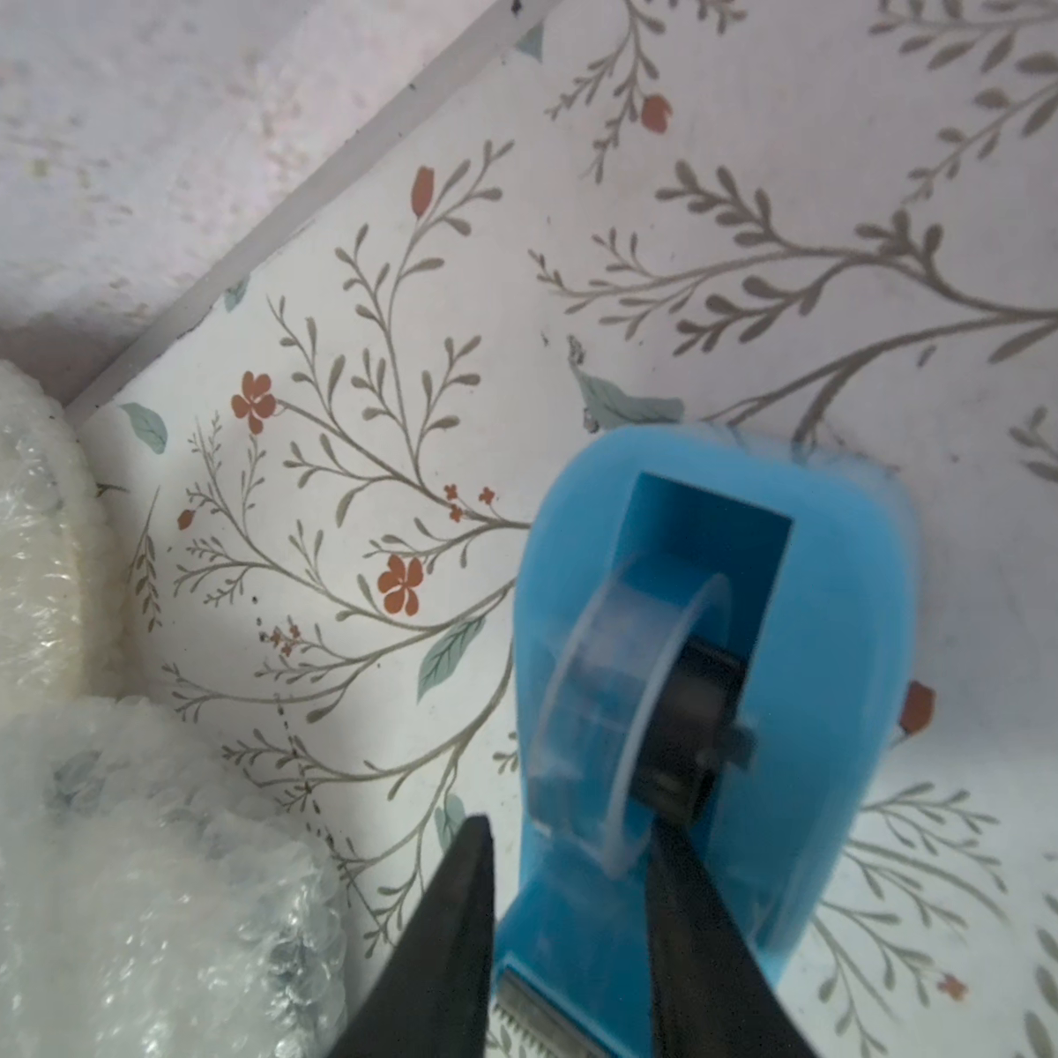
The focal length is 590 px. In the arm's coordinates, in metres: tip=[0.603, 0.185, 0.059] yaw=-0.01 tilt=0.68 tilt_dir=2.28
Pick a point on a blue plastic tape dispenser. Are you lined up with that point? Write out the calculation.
Blue plastic tape dispenser: pixel (649, 670)
Where the gripper would land if lowered vertically: (577, 851)
Error right in the image ≈ 0.018 m
Error up in the image ≈ 0.031 m
Image right, in the arm's axes = (cos(yaw), sin(yaw)) = (cos(-0.01), sin(-0.01)) = (1.000, -0.010)
Image up, in the arm's axes = (-sin(yaw), cos(yaw)) = (0.010, 1.000)
Move = error right * image right + error up * image up = 0.018 * (1.000, -0.010) + 0.031 * (0.010, 1.000) = (0.018, 0.031) m
Goal = tip + move = (0.603, 0.185) + (0.018, 0.031) = (0.621, 0.216) m
Length of the move = sqrt(0.018^2 + 0.031^2) = 0.036 m
Lined up (within 0.02 m)? 0.036 >= 0.02, so no
